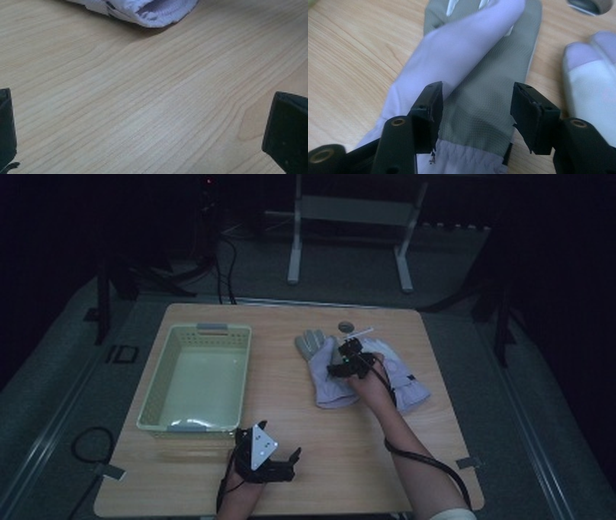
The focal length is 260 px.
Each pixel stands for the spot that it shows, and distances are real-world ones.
The vector from the spot at pixel (198,62) to the spot at pixel (286,42) has a length of 8.0 cm.
The photo places the spot at pixel (198,62) at a depth of 20.6 cm.
From where the picture was taken, the spot at pixel (212,125) is about 16.1 cm away.
Between the spot at pixel (292,46) and the spot at pixel (298,3), the one closer to the camera is the spot at pixel (292,46).
